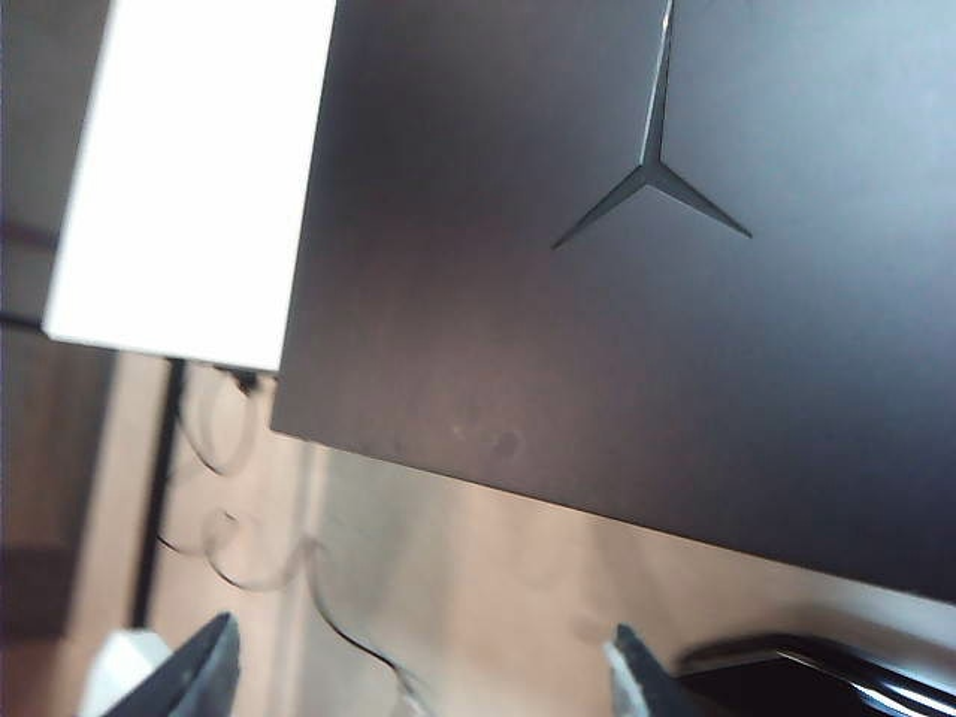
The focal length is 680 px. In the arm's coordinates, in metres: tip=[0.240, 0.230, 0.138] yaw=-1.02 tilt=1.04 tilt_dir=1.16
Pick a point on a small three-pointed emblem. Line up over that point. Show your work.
Small three-pointed emblem: pixel (650, 171)
Spot straight below the gripper: (725, 586)
Error right in the picture ≈ -0.013 m
Error up in the picture ≈ 0.110 m
Picture right, in the arm's axes = (cos(yaw), sin(yaw)) = (cos(-1.02), sin(-1.02)) = (0.523, -0.852)
Picture up, in the arm's axes = (-sin(yaw), cos(yaw)) = (0.852, 0.523)
Move = error right * picture right + error up * picture up = -0.013 * (0.523, -0.852) + 0.110 * (0.852, 0.523) = (0.087, 0.069) m
New position = tip + move = (0.240, 0.230) + (0.087, 0.069) = (0.327, 0.299) m
Length of the move = sqrt(0.087^2 + 0.069^2) = 0.111 m
Lined up to begin with (within 0.02 m)? 0.111 >= 0.02, so no
